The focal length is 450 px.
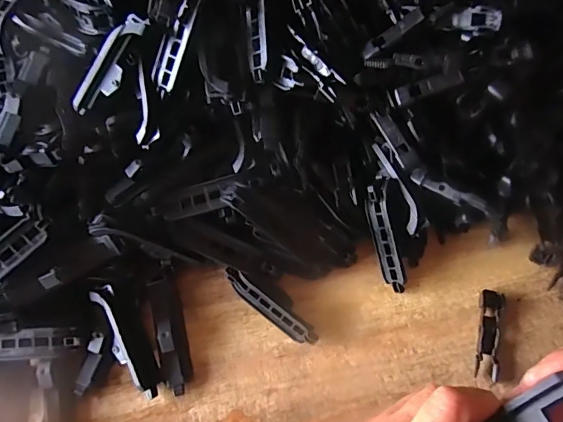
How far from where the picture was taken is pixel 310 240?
28.3cm

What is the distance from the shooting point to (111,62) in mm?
264

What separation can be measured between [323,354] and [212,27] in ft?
0.688

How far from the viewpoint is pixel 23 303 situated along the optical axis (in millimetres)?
269

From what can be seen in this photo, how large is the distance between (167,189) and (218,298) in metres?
0.080

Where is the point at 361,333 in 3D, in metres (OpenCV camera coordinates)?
(0.052, 0.080, 0.288)

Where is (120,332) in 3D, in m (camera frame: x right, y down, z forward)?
(-0.097, 0.073, 0.276)

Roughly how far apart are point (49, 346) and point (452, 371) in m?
0.247

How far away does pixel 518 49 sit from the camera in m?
0.245

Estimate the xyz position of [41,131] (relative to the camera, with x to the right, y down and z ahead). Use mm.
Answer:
(-154, -51, 297)

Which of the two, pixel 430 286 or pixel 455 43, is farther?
pixel 430 286

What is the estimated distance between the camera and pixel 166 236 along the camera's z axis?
286mm

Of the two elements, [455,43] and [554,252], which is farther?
[554,252]

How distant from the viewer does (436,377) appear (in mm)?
272

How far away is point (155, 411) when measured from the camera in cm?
27.8

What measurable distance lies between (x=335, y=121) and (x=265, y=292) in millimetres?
120

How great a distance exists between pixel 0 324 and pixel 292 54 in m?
0.228

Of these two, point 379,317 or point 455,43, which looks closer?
point 455,43

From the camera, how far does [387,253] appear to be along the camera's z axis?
29.1 centimetres

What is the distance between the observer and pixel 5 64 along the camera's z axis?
0.283 metres

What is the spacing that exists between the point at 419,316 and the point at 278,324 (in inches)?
3.66
